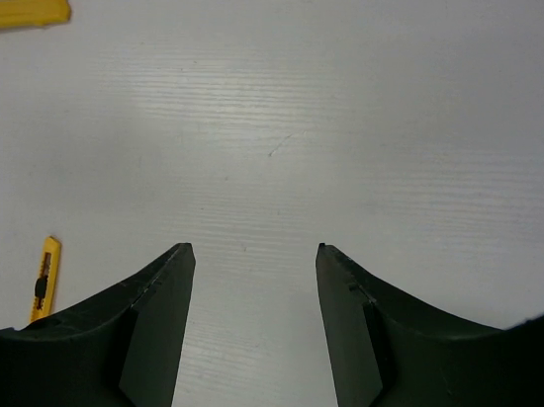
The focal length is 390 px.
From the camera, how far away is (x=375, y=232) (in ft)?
0.843

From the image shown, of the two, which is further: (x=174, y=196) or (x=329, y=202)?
(x=174, y=196)

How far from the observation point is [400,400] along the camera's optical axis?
2.54 inches

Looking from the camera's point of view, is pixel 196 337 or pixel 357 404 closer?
pixel 357 404

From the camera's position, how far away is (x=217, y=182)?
0.916 ft

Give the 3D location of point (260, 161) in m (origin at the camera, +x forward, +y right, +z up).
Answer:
(0.273, -0.008, 0.029)

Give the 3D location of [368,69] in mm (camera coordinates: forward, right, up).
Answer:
(259, 64, 89)

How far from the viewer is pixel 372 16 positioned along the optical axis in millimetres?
259

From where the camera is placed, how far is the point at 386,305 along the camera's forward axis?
0.282 ft

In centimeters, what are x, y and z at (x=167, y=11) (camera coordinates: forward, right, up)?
(29.0, -8.0, 14.7)

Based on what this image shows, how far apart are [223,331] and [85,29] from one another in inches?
10.28

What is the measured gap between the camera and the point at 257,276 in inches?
10.73

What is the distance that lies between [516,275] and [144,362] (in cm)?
23.2

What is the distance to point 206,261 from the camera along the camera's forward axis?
28.0 cm

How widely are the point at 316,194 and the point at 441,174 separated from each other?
8.0 centimetres

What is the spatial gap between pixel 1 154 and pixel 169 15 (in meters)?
0.187

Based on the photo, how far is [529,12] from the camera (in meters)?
0.240

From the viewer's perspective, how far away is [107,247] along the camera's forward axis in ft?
0.975

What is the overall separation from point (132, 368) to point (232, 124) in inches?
8.58

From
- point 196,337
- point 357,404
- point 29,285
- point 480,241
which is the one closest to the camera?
point 357,404

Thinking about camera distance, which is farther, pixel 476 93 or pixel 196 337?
pixel 196 337

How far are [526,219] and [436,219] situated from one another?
5.0 centimetres

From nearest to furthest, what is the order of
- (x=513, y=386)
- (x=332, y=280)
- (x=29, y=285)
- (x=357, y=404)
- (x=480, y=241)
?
(x=513, y=386), (x=357, y=404), (x=332, y=280), (x=480, y=241), (x=29, y=285)
